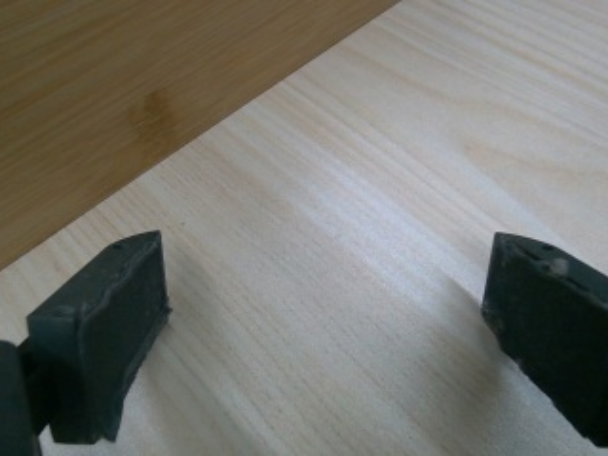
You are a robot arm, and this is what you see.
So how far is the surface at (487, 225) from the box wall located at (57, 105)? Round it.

roughly 4 inches

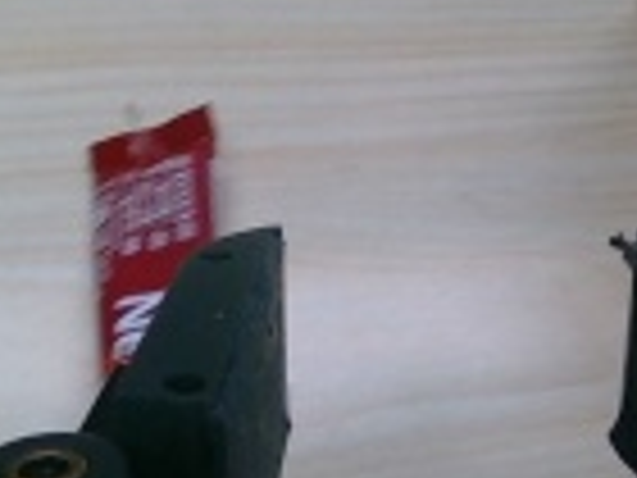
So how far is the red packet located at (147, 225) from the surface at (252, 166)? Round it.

roughly 1 inch

